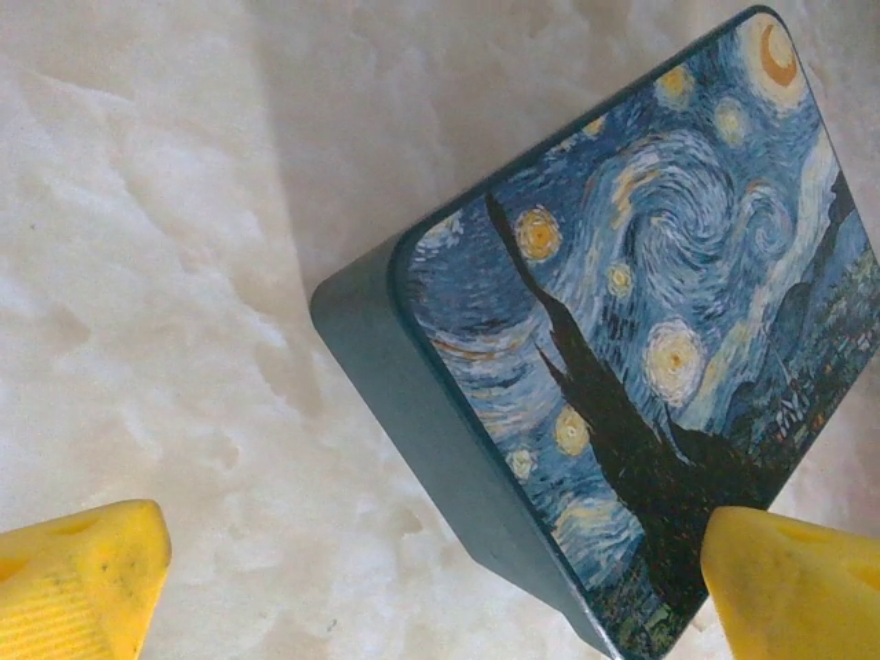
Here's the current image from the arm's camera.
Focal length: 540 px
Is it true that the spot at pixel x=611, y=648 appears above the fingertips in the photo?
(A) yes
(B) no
(B)
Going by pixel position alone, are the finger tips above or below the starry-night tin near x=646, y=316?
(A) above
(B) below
(B)
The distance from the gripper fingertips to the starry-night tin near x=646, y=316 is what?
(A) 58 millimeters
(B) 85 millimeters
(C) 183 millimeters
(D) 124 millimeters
(B)
